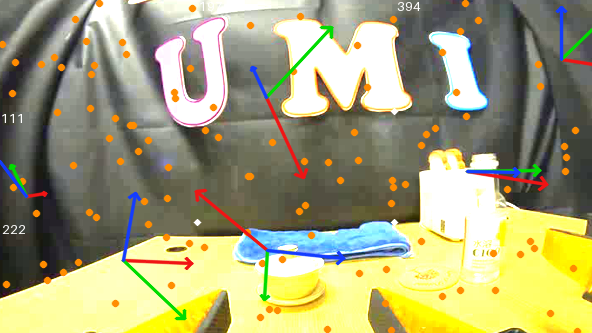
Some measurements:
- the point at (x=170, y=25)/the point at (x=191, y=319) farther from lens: the point at (x=170, y=25)
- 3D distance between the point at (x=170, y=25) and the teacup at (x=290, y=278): 32.6 inches
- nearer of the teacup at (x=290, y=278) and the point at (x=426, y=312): the point at (x=426, y=312)
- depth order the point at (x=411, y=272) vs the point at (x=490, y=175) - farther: the point at (x=411, y=272)
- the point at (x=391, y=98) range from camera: 24.8 inches
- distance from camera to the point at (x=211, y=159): 27.1 inches
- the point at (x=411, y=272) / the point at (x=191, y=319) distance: 13.4 inches
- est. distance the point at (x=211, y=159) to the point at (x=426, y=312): 26.0 inches
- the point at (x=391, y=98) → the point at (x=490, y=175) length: 16.2 inches
